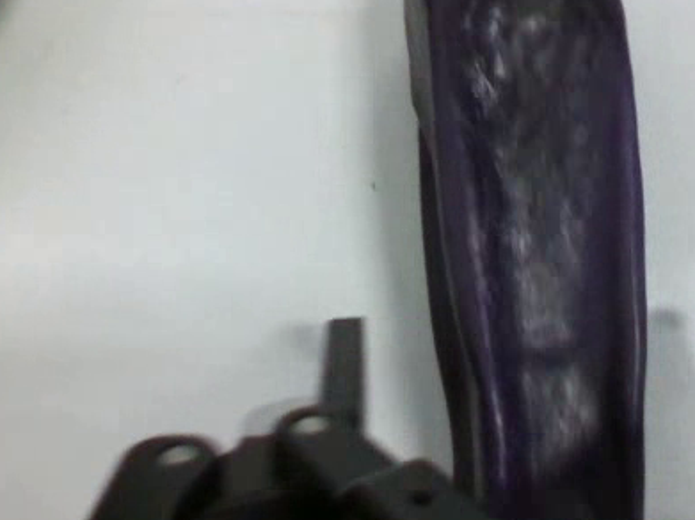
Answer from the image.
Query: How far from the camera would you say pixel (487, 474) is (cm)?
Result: ~18.9 cm
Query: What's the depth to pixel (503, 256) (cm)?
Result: ~19.5 cm
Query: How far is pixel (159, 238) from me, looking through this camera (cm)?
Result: ~22.1 cm
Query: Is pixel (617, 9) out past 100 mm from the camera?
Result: yep
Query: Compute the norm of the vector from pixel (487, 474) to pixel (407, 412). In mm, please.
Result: ~32 mm
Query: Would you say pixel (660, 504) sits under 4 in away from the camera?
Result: nope
